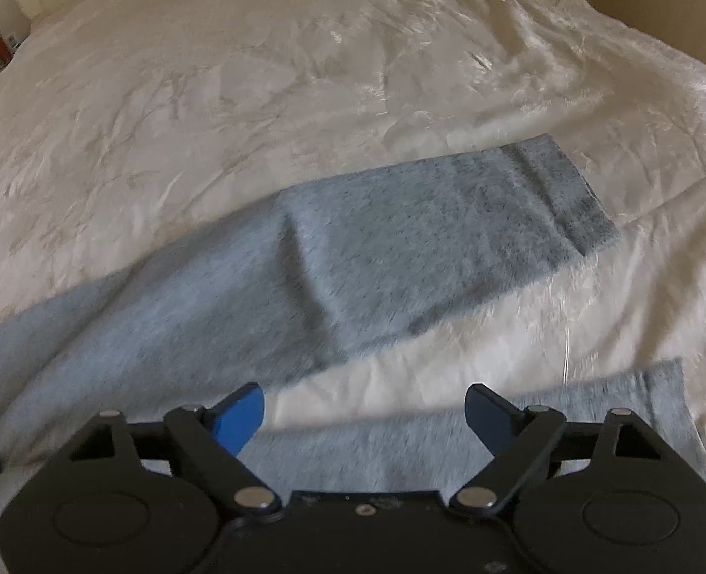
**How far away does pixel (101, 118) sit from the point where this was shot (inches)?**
15.8 inches.

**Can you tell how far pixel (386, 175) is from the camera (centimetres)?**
33.1 centimetres.

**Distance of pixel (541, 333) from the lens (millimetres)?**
263 millimetres.

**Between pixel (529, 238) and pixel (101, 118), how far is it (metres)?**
0.543 metres.

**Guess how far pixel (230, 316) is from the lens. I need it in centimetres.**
28.3 centimetres.

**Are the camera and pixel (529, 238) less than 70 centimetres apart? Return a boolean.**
True

